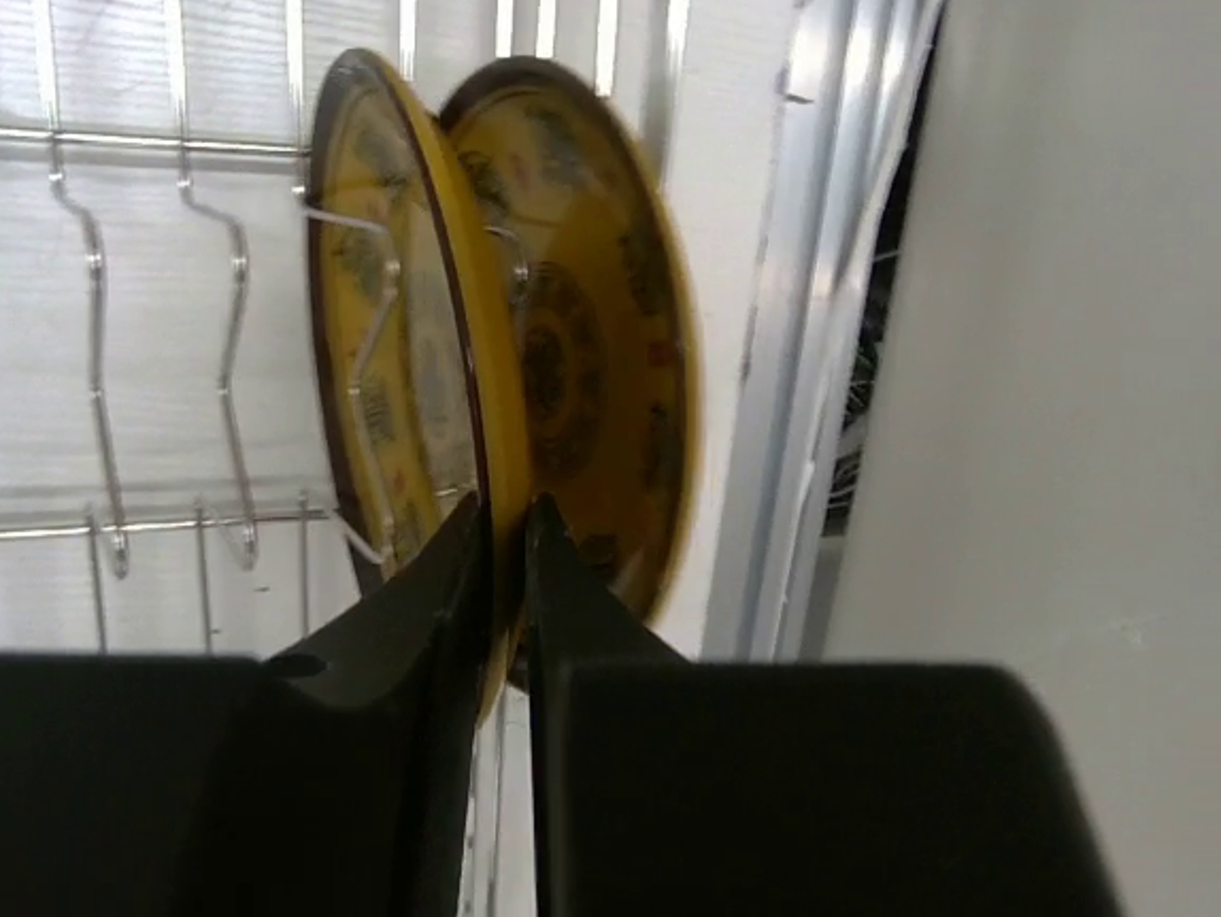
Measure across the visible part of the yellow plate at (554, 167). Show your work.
Physical size: about 11.2 cm
Edge pixels: (527, 57), (665, 591)
Size in the image = sqrt((665 - 527)^2 + (591 - 57)^2) = 552 px
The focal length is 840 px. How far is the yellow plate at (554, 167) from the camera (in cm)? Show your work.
Depth = focal length * physical size / size in the image = 840 * 11.2 / 552 = 17.0 cm
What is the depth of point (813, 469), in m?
0.388
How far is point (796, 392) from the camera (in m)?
0.357
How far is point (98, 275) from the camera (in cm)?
24.3
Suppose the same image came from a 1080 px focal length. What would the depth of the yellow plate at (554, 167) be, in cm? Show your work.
Depth = focal length * physical size / size in the image = 1080 * 11.2 / 552 = 21.9 cm
